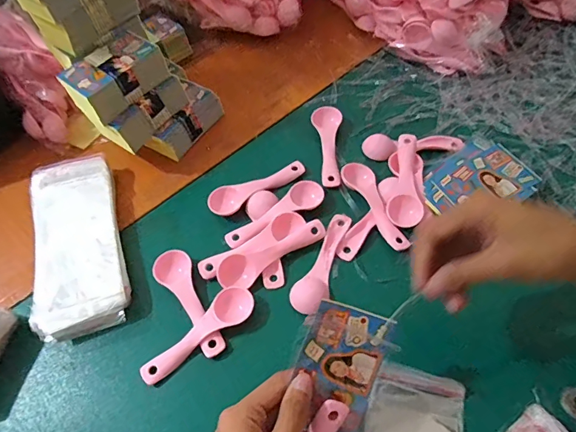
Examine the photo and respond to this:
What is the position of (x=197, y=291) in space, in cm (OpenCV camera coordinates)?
(-8.6, 7.2, 41.0)

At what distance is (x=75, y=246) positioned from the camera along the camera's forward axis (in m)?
0.434

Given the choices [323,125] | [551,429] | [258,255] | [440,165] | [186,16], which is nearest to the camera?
[551,429]

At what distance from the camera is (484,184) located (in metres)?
0.426

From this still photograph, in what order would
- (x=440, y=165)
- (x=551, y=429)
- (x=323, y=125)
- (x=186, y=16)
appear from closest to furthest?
1. (x=551, y=429)
2. (x=440, y=165)
3. (x=323, y=125)
4. (x=186, y=16)

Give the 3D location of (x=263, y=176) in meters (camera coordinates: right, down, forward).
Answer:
(-0.027, -0.045, 0.487)

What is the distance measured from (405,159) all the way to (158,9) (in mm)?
405

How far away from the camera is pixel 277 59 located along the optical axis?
0.608 metres

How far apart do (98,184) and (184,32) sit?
0.263m

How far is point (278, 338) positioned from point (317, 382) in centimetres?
9.5

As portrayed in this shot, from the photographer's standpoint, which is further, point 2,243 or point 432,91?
point 432,91

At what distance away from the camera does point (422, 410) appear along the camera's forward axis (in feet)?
1.102

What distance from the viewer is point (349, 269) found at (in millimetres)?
416

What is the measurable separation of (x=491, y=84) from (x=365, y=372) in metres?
0.406

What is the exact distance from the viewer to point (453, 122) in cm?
50.4

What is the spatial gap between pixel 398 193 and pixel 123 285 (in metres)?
0.287

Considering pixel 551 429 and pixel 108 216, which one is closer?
pixel 551 429

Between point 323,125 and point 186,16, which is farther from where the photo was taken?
point 186,16

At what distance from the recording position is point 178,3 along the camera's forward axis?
0.599 m

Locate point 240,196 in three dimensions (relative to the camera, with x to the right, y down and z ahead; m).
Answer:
(-0.052, -0.021, 0.464)

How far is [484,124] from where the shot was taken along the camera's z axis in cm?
49.7

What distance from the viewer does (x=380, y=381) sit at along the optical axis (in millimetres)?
347

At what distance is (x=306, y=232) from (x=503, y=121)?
0.275 metres
